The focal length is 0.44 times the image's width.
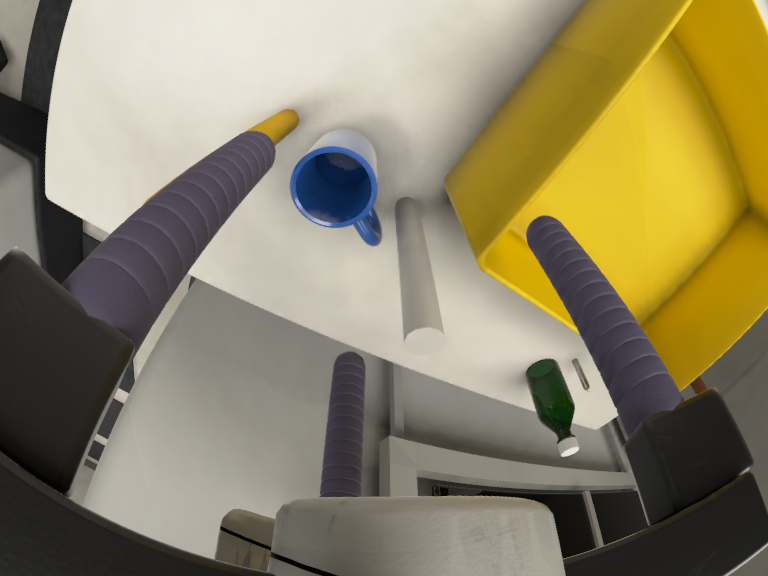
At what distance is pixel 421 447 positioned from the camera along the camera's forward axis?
1.373 feet

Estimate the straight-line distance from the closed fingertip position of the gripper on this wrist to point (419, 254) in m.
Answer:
0.082

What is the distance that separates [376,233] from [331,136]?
0.084 metres

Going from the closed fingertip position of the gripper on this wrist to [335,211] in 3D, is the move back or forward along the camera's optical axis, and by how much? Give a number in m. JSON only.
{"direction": "forward", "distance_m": 0.108}

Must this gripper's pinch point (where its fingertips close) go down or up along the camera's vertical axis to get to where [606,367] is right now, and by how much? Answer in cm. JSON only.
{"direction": "down", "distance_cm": 3.4}

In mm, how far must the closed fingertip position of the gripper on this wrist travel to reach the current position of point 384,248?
191

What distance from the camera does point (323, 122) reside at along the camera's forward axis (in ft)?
0.829

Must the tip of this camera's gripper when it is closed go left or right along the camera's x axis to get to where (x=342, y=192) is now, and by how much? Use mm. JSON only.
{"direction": "left", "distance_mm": 36}

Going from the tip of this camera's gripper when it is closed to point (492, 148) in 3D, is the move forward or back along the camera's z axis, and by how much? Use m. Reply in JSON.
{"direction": "forward", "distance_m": 0.080}

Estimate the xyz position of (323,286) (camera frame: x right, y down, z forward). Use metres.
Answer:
(-0.065, -0.002, 0.358)

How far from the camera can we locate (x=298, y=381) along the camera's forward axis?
1.521ft

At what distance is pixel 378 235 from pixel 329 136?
8.6 cm

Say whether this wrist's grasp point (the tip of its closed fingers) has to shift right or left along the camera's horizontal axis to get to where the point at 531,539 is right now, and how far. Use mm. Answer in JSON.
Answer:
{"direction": "right", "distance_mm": 20}

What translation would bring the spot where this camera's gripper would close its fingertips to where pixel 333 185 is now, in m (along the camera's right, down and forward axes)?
(-0.045, -0.075, 0.142)

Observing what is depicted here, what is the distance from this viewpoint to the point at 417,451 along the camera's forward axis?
0.410 meters

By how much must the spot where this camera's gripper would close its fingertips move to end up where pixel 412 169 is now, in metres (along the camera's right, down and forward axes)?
(0.024, -0.089, 0.139)

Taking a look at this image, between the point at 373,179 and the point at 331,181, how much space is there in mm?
80

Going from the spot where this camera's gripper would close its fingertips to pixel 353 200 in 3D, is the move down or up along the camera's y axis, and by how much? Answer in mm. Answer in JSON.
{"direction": "up", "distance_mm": 55}

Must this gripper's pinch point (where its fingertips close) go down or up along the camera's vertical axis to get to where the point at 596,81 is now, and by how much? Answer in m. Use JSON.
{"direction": "up", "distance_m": 0.101}

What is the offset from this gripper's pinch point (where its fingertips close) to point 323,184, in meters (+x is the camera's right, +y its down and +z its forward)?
(-0.052, -0.074, 0.134)
